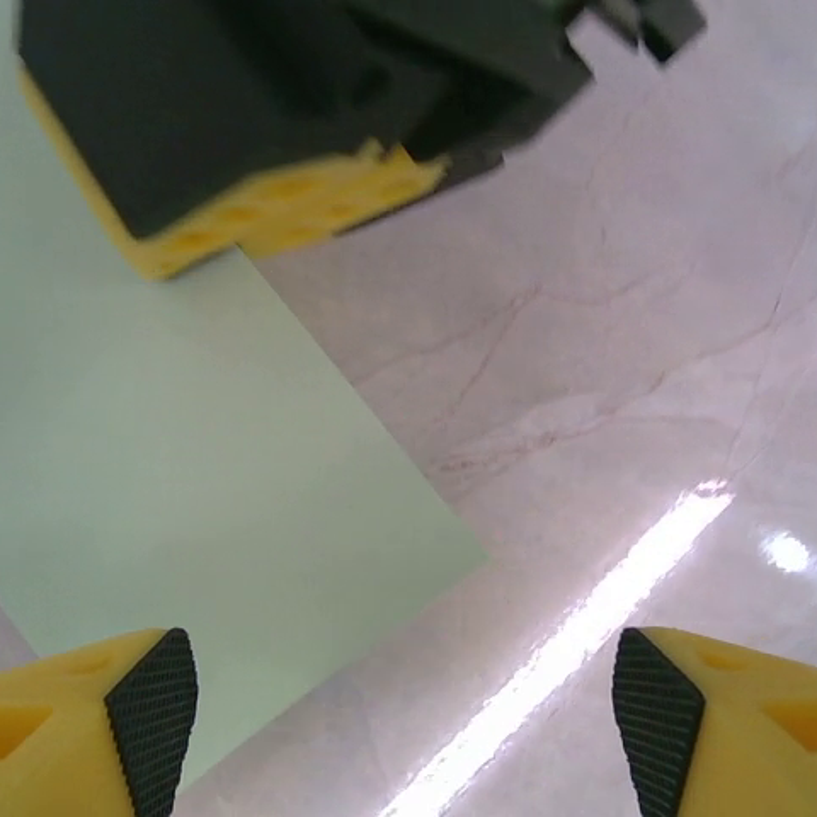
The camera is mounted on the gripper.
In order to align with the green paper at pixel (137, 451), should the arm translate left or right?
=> Left, judging by the image.
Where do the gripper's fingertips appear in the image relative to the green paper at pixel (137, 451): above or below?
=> In the image, the gripper's fingertips are below the green paper at pixel (137, 451).
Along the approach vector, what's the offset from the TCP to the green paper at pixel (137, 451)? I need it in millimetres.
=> That'd be 66 mm.
